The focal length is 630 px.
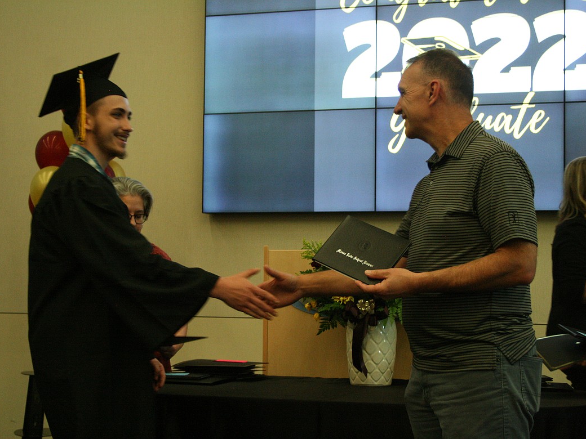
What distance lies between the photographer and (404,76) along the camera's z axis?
1.81m

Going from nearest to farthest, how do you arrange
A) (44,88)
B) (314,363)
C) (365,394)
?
(365,394) < (314,363) < (44,88)

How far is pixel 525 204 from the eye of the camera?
1490 mm

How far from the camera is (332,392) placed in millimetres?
2040

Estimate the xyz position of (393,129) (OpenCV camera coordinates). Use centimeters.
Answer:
(63, -57, 396)

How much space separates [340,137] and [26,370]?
2.67 meters

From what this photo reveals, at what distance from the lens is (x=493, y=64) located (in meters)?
3.85

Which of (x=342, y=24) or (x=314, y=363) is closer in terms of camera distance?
(x=314, y=363)

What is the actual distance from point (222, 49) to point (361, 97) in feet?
3.21

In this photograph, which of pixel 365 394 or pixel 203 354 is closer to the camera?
pixel 365 394

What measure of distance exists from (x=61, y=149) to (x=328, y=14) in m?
1.86

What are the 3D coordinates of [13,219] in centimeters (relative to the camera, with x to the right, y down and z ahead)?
(-196, 0, 445)

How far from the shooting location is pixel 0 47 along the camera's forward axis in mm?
4523

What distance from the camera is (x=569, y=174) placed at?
260cm

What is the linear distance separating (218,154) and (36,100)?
143 centimetres

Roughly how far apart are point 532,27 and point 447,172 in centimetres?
265

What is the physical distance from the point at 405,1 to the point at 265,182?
1443 mm

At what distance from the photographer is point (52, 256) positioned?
1675 mm

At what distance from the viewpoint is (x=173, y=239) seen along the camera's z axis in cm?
429

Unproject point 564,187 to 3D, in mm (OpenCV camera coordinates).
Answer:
(1119, -131, 2599)

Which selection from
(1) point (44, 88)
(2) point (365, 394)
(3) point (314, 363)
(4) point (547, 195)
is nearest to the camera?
(2) point (365, 394)

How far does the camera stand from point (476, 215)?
1.54 meters

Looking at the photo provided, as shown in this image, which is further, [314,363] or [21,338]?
[21,338]
